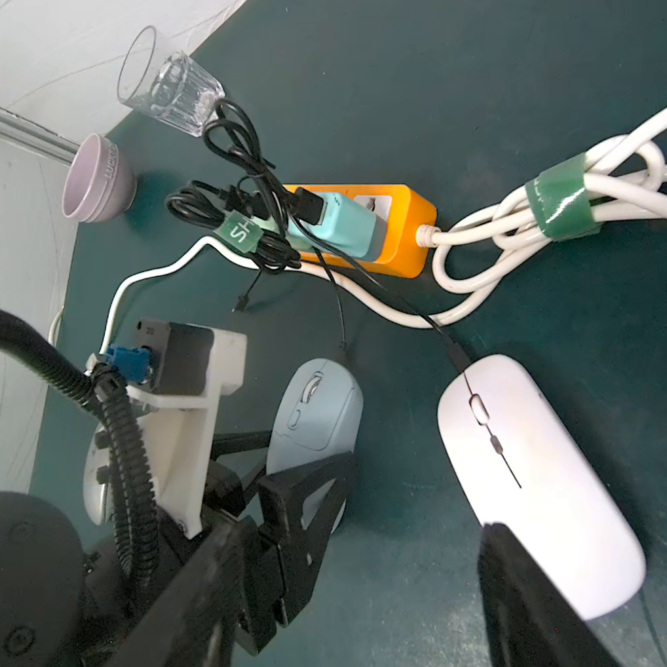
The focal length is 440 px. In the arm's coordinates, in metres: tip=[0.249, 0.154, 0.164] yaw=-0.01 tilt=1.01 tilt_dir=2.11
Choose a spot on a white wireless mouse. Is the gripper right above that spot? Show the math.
White wireless mouse: at (532, 485)
Spot straight below the gripper: (550, 514)
Gap right in the picture ≈ -0.006 m
Gap up in the picture ≈ 0.011 m
Picture right, in the arm's axes = (cos(yaw), sin(yaw)) = (cos(-0.01), sin(-0.01)) = (1.000, -0.010)
Picture up, in the arm's axes = (-sin(yaw), cos(yaw)) = (0.010, 1.000)
Move = gap right × picture right + gap up × picture up = -0.006 × (1.000, -0.010) + 0.011 × (0.010, 1.000) = (-0.006, 0.011) m
New position = tip + move = (0.249, 0.154) + (-0.006, 0.011) = (0.243, 0.165) m
Distance to move = √((-0.006)² + 0.011²) = 0.013 m
Lined up (within 0.02 m)? 0.013 < 0.02, so yes
